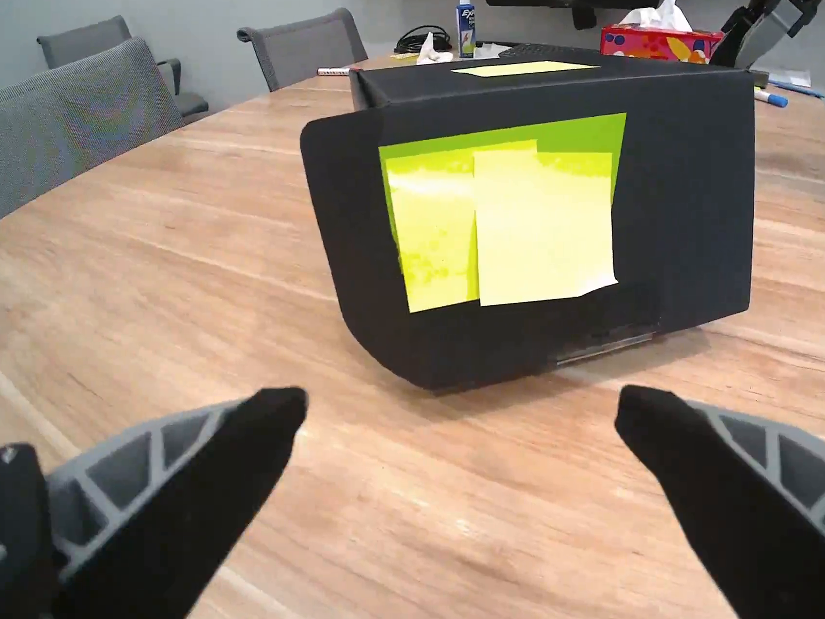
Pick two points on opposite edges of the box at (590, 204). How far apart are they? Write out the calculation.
True size ≈ 25.9 cm
Edges: (322, 241), (754, 182)
Apparent size = √((754 − 322)² + (241 − 182)²) = 436 px
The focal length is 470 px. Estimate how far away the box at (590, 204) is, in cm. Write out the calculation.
Depth = focal length × true size ÷ apparent size = 470 × 25.9 ÷ 436 = 27.9 cm
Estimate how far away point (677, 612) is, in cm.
18.5
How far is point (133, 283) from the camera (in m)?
0.413
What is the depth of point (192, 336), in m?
0.350
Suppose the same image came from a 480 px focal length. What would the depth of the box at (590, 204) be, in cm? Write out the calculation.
Depth = focal length × true size ÷ apparent size = 480 × 25.9 ÷ 436 = 28.5 cm
